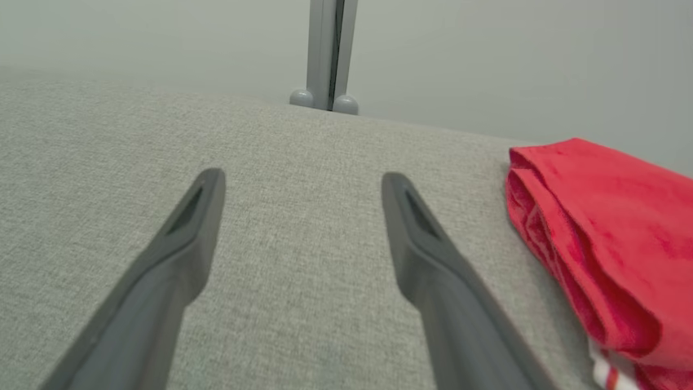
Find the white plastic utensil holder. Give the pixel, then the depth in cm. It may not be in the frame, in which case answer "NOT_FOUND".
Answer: NOT_FOUND
Looking at this photo, would you say point (59,68) is nearer to the camera than point (604,296)?
Answer: No.
Give the pixel coordinates of the table. It may not be in the frame, in which case answer "NOT_FOUND".
Answer: (33,197)
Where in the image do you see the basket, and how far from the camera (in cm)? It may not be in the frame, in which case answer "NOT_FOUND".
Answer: NOT_FOUND
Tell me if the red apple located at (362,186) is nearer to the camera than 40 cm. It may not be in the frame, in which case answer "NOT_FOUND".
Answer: NOT_FOUND
